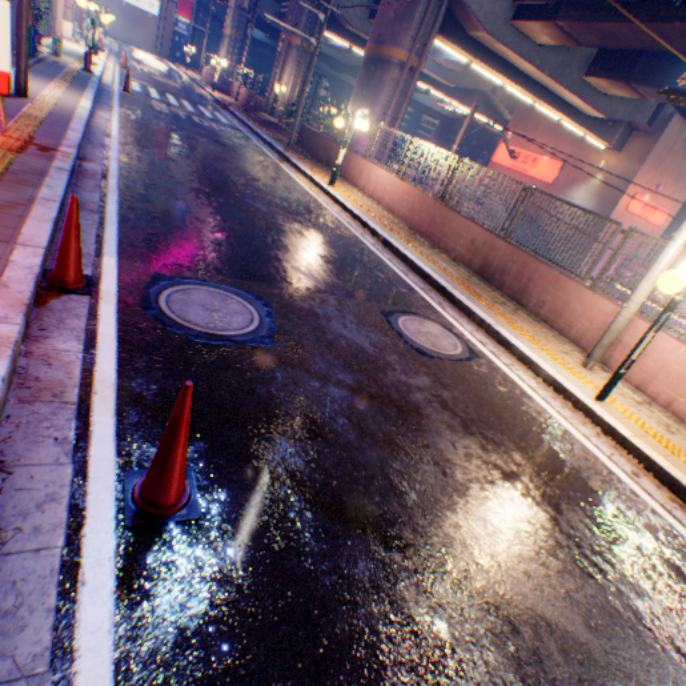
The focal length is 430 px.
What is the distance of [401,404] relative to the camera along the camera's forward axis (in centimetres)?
443

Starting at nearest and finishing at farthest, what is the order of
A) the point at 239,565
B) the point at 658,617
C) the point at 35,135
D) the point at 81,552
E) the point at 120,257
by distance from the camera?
the point at 81,552
the point at 239,565
the point at 658,617
the point at 120,257
the point at 35,135

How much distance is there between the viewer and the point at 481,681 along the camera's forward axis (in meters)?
2.29

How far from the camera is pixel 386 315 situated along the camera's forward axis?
6.47 metres

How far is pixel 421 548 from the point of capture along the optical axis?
115 inches

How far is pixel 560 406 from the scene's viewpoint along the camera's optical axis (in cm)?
580

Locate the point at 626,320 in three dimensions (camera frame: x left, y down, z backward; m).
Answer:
(-4.52, -0.37, -6.58)

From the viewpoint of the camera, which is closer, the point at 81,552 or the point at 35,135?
the point at 81,552

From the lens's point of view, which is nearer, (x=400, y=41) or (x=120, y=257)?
(x=120, y=257)

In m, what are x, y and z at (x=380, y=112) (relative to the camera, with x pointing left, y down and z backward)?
(-1.64, -9.88, -18.14)

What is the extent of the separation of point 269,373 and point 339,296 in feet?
8.63

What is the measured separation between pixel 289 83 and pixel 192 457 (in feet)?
104

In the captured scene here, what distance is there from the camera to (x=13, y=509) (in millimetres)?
2237

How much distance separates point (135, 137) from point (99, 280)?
7.94 meters

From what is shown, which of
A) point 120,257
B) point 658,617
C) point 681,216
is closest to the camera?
point 658,617

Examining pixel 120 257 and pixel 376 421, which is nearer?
pixel 376 421

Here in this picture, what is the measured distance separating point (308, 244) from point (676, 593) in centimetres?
704

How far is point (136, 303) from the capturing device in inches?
169

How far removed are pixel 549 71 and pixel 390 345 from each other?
2070 cm

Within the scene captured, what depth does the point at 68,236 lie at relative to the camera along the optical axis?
3.87m

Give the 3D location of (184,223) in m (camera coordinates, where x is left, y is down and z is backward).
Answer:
(2.44, -1.87, -6.72)

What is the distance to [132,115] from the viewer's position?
1302 centimetres

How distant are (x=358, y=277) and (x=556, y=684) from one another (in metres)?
6.07
